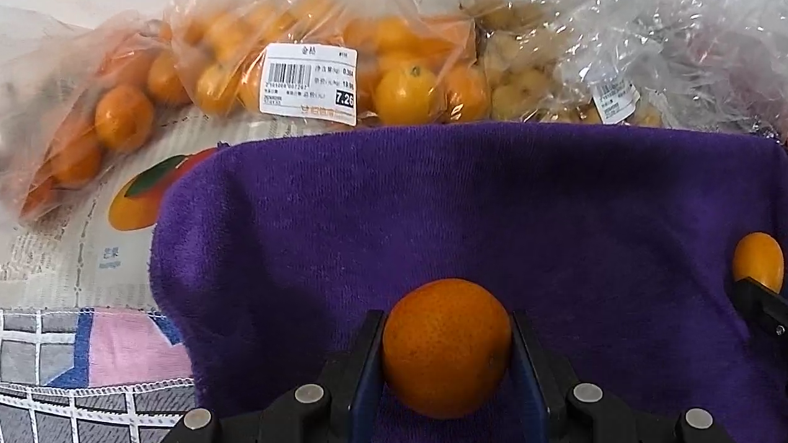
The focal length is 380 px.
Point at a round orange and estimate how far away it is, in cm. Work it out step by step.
Location: (447, 335)
Opposite edges: (382, 348), (510, 348)
Apparent size = 510 - 382 = 128 px
True size ≈ 3.4 cm
Distance from the camera = focal length × true size / apparent size = 380 × 3.4 / 128 = 10.1 cm
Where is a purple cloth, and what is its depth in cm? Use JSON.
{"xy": [606, 232], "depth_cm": 16.8}
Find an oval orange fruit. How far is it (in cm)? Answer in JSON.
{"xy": [757, 259], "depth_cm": 14.6}
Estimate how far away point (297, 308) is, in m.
0.13
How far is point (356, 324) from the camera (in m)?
0.14
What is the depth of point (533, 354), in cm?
8.9
